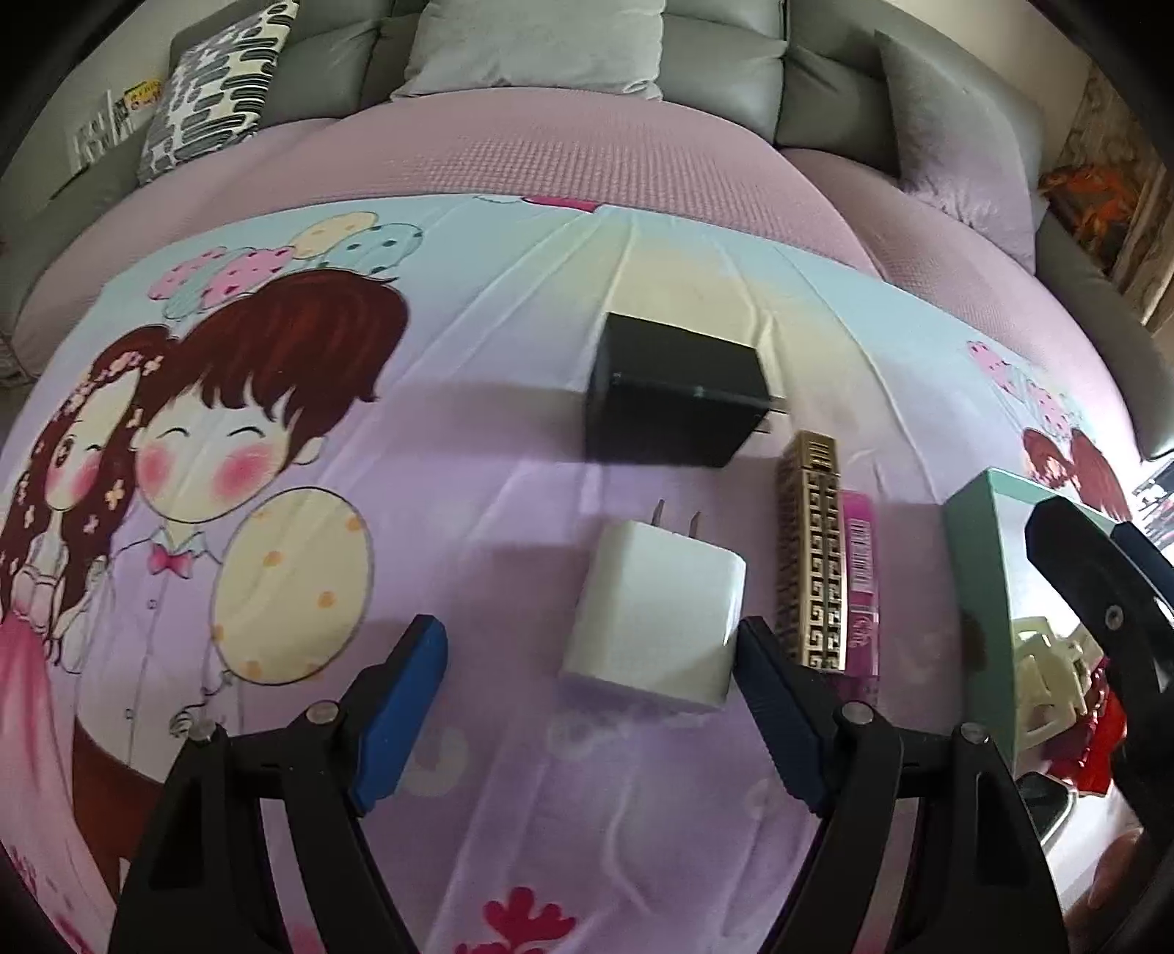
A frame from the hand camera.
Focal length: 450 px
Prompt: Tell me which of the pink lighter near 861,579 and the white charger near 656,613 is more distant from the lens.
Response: the pink lighter

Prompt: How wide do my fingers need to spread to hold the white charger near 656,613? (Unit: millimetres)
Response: 40 millimetres

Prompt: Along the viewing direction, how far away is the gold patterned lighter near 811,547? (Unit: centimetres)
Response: 12.3 centimetres

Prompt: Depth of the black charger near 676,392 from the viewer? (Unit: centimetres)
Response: 11.9 centimetres

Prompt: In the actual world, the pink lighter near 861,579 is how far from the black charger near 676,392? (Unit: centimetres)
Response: 8.8 centimetres

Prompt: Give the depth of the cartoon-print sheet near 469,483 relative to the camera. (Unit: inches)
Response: 5.5 inches

